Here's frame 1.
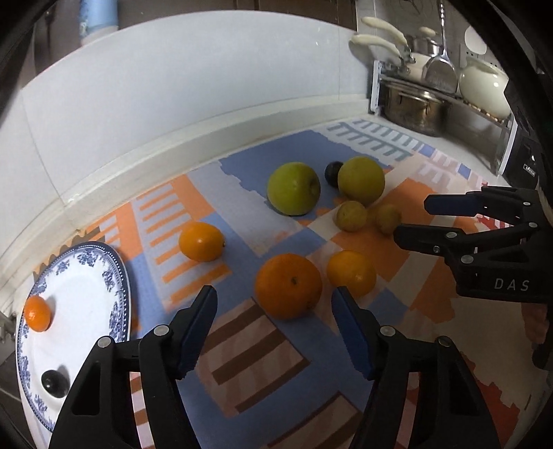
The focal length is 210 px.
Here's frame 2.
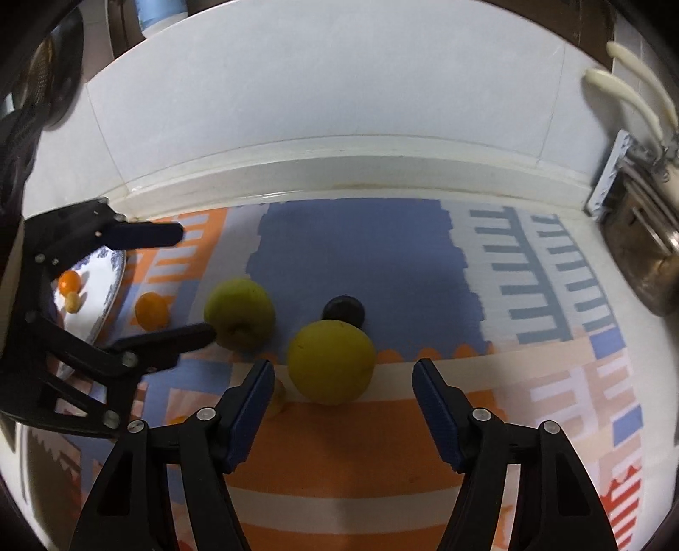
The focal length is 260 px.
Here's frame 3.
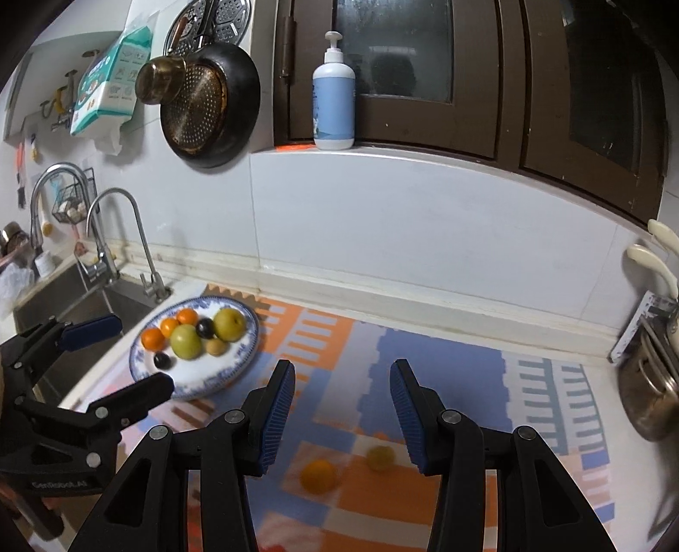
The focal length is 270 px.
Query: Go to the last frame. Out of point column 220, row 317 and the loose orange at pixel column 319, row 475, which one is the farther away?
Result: point column 220, row 317
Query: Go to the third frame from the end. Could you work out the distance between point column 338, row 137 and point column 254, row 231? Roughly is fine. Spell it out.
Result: twenty-six centimetres
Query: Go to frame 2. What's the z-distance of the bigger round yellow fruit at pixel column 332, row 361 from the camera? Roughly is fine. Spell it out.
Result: twelve centimetres
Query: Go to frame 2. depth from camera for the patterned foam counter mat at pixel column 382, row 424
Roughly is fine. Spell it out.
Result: fourteen centimetres
